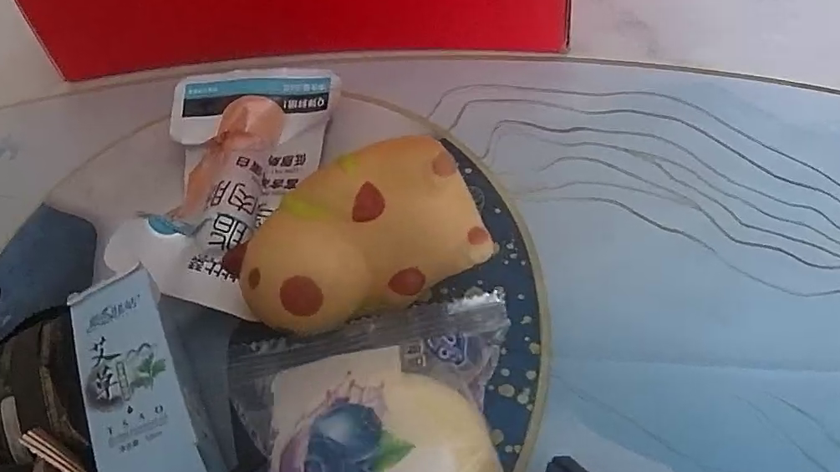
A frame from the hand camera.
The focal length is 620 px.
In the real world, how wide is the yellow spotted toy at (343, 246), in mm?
45 millimeters
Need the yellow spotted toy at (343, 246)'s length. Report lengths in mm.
71 millimeters
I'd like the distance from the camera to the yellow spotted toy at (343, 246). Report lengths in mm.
168 millimeters
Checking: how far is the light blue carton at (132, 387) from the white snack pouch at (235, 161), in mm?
102 millimeters
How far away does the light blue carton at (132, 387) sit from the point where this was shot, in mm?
164 millimeters
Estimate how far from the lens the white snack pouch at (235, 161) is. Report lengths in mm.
225 millimeters
